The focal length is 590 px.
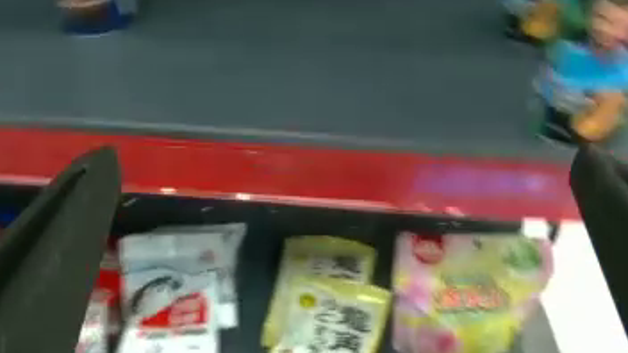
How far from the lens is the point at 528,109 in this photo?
0.428 m

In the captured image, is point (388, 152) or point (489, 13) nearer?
point (388, 152)

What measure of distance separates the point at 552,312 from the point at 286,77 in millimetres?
1187

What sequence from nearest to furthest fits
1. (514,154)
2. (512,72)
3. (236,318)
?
(514,154), (512,72), (236,318)

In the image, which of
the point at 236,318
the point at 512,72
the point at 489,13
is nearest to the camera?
the point at 512,72

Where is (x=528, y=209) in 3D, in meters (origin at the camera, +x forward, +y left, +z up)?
(0.396, -0.144, -0.023)

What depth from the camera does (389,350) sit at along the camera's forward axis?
0.764m

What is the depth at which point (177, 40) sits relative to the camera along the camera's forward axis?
0.525 m

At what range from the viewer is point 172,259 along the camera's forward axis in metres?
0.799

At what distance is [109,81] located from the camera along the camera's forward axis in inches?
18.28

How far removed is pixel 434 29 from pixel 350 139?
19.9 centimetres

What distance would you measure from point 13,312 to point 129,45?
47.2 cm

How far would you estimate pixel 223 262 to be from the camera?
0.809m

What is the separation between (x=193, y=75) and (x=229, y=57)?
41mm

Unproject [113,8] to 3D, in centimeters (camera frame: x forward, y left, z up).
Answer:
(52.7, 17.9, 15.1)

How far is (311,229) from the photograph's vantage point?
0.888 m

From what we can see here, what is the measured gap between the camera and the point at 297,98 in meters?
0.441

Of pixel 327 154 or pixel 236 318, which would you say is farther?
pixel 236 318

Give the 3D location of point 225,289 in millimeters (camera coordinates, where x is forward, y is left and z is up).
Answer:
(788, 117, -154)

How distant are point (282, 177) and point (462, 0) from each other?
12.19 inches

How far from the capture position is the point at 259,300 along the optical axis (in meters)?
0.810

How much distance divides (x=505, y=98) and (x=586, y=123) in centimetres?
7.2

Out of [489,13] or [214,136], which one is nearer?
[214,136]
